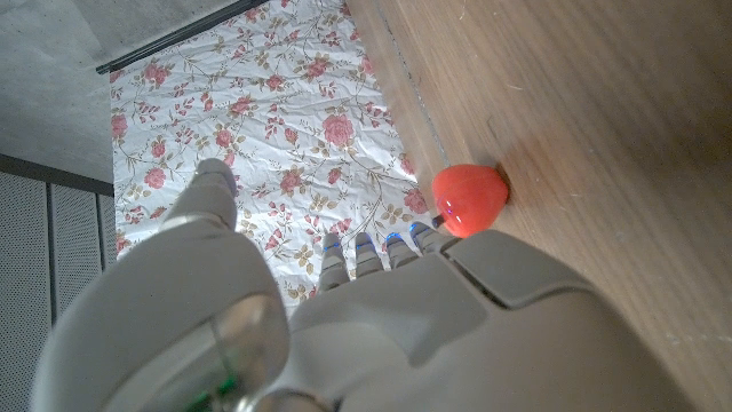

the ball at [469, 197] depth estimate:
0.198 m.
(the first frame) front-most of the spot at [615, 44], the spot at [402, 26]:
The spot at [615, 44].
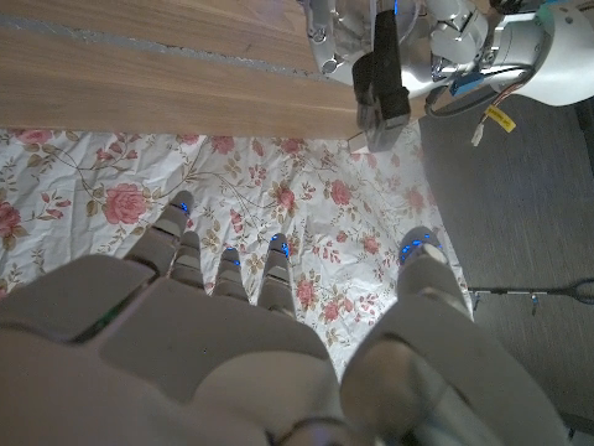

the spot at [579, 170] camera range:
1.584 m.
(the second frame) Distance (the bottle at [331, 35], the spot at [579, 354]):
2.189 m.
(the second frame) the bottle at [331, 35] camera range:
0.230 m.
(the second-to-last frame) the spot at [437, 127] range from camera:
0.328 m.
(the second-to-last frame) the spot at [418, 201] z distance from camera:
0.595 m.
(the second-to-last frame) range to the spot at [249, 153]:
0.694 m.
